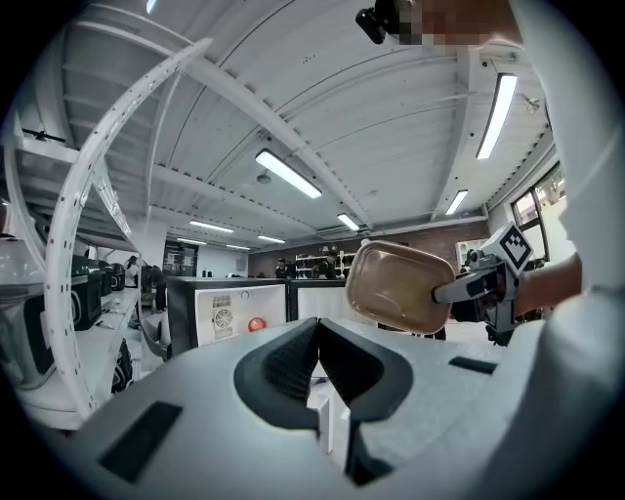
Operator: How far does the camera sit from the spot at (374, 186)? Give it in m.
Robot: 2.64 meters
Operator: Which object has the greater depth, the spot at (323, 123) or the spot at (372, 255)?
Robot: the spot at (323, 123)
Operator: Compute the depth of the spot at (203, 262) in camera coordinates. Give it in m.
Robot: 4.43 meters
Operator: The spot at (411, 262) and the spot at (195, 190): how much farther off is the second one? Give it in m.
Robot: 1.97 meters
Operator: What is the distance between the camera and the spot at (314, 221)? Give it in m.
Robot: 4.56 meters
